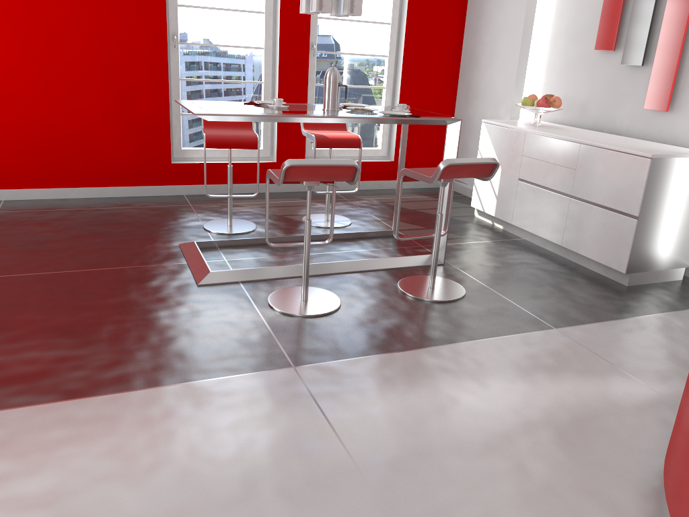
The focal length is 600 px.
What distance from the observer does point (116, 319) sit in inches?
120

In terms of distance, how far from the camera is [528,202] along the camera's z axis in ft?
15.6

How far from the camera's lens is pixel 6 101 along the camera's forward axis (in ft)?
15.9

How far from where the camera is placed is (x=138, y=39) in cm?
507

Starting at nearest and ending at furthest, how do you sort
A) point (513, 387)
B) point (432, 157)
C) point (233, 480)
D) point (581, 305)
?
point (233, 480) < point (513, 387) < point (581, 305) < point (432, 157)

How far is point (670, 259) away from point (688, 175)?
0.58 meters

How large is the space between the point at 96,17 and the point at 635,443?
16.1ft

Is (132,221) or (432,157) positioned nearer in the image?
(132,221)

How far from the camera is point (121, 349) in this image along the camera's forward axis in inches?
109

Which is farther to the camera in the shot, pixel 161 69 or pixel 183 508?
pixel 161 69

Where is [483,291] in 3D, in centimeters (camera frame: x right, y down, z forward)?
(87, 21, 373)

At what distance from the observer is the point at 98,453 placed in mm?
2059

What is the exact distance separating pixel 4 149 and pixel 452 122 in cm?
369

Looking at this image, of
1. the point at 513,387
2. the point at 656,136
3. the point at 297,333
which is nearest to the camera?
the point at 513,387

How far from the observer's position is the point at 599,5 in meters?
4.82

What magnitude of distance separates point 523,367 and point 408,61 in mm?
4108

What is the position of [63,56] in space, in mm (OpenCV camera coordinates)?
(-2309, -1656, 4904)

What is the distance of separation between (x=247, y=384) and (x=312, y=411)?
0.33 m

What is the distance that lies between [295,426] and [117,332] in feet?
3.78

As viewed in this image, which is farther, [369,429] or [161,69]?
[161,69]

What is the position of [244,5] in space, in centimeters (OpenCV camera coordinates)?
(-91, -230, 542)

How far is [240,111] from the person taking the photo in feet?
11.3

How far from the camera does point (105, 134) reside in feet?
17.1
